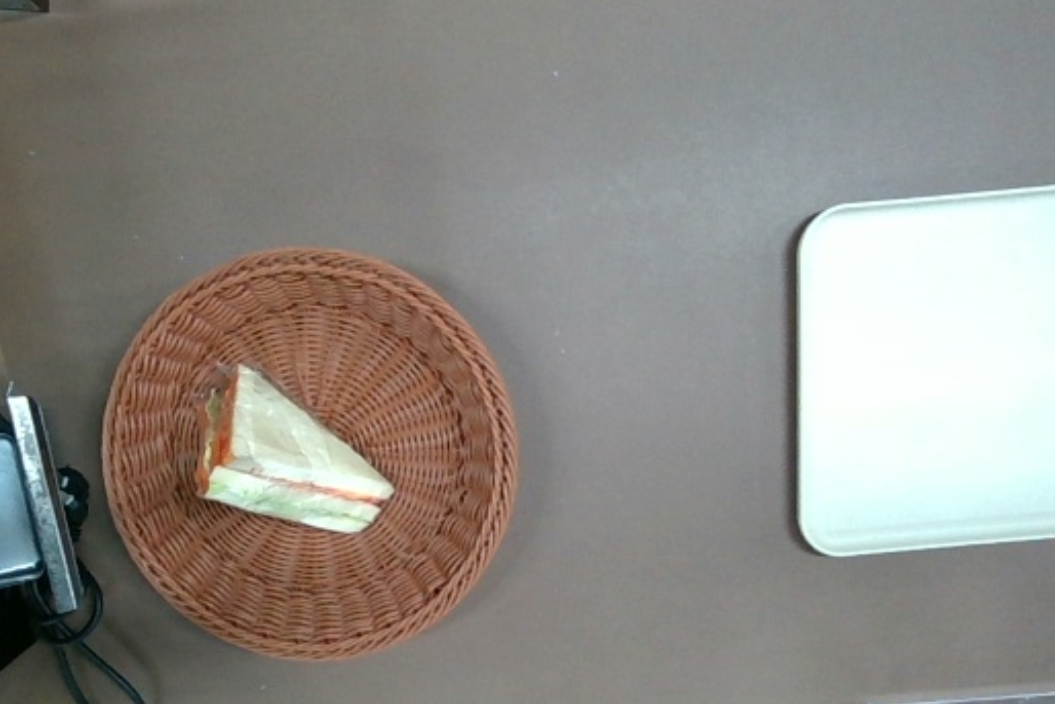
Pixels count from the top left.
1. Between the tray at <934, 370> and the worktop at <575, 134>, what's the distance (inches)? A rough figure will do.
Somewhere around 13 inches.
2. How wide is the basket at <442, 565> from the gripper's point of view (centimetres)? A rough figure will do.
Best guess: 29 centimetres.
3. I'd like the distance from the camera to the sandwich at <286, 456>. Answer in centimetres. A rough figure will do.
Maybe 51 centimetres.
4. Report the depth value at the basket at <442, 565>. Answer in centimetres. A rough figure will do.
The camera is 59 centimetres from the basket at <442, 565>.
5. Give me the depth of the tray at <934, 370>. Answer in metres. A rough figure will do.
The depth is 0.60 metres.
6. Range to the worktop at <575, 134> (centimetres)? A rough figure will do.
The camera is 57 centimetres from the worktop at <575, 134>.
